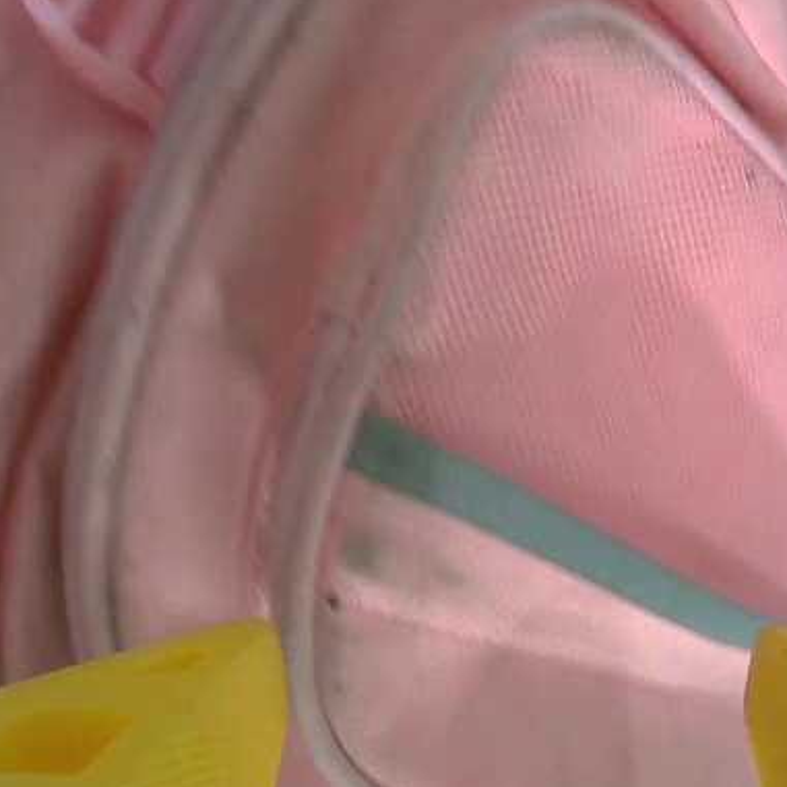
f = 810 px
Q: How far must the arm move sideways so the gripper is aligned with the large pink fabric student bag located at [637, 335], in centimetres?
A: right 2.3 cm
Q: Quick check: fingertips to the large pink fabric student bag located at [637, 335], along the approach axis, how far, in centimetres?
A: 7.8 cm
